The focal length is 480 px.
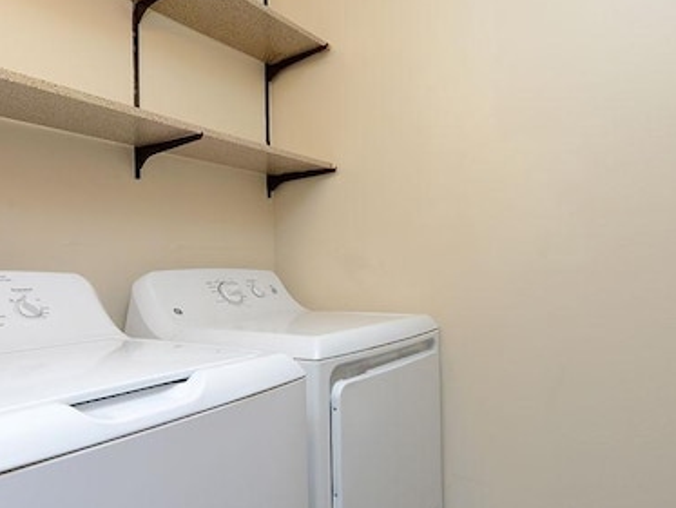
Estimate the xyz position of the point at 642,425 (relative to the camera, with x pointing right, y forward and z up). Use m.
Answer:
(0.79, 1.22, -0.45)

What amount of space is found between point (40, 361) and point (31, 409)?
1.11 feet

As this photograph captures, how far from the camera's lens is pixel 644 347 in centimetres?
123

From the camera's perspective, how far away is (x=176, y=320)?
1287mm

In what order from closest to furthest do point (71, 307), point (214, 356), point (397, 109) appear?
point (214, 356) → point (71, 307) → point (397, 109)

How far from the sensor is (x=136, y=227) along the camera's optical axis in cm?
151

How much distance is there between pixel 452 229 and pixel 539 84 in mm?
481

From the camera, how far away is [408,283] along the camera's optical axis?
1601 mm

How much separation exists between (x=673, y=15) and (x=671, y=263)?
62 cm

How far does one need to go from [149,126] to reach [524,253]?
1.10 meters

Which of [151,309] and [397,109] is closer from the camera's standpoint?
[151,309]

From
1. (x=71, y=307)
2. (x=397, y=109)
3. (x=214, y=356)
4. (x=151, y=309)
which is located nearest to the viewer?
(x=214, y=356)

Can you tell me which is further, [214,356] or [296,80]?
[296,80]

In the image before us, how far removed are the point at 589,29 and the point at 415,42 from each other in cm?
53

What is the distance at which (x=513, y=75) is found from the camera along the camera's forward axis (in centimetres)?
145

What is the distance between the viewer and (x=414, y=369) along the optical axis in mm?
1313

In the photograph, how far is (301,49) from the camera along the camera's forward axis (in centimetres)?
186

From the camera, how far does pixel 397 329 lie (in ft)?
4.19

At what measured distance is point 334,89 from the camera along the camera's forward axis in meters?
1.81

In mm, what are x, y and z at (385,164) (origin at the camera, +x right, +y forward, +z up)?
(164, 1674, 305)

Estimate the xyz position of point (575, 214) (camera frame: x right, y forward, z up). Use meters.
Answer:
(0.66, 1.33, 0.11)

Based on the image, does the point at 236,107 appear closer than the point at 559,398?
No

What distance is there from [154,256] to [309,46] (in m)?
0.95
